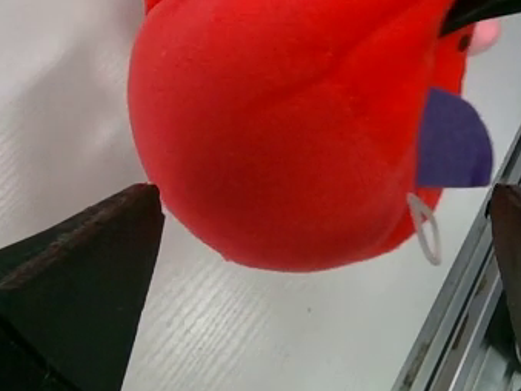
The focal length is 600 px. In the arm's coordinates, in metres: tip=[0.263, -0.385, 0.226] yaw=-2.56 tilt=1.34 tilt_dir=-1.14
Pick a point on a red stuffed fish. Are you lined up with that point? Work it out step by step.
Red stuffed fish: pixel (291, 54)
Spot straight below the gripper: (324, 194)
Gap right in the image: about -0.021 m
Gap up in the image: about 0.022 m
Image right, in the arm's axes = (cos(yaw), sin(yaw)) = (cos(-2.56), sin(-2.56)) = (-0.836, -0.549)
Image up, in the arm's axes = (-sin(yaw), cos(yaw)) = (0.549, -0.836)
Move = gap right * image right + gap up * image up = -0.021 * (-0.836, -0.549) + 0.022 * (0.549, -0.836) = (0.030, -0.007) m
Goal = tip + move = (0.263, -0.385) + (0.030, -0.007) = (0.293, -0.392) m
Distance to move = sqrt(0.030^2 + (-0.007)^2) = 0.031 m
Lined up (within 0.02 m)? 0.031 >= 0.02, so no
